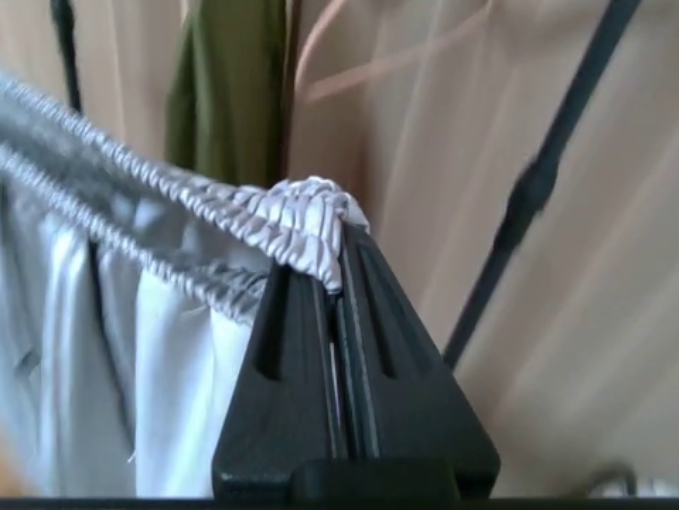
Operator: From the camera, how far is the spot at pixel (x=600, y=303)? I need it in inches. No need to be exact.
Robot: I'd estimate 28 inches.
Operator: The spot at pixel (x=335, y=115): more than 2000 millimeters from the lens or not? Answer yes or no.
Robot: no
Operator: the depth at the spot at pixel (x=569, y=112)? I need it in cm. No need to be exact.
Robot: It's about 41 centimeters away.
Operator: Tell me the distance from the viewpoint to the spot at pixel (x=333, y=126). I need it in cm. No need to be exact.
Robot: 72 centimeters or so.
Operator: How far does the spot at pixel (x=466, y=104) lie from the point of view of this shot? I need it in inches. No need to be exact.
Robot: Depth: 25 inches.
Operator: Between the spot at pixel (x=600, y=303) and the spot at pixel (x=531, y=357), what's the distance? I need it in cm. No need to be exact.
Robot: Straight line: 15 centimeters.
